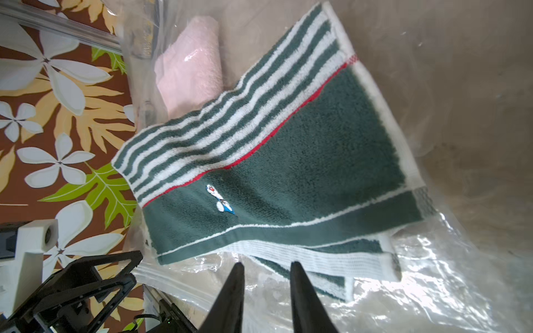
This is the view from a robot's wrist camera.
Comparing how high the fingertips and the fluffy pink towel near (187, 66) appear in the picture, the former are lower.
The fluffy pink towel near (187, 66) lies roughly 26.6 centimeters from the fingertips.
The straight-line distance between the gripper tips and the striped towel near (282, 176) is 6.6 centimeters.
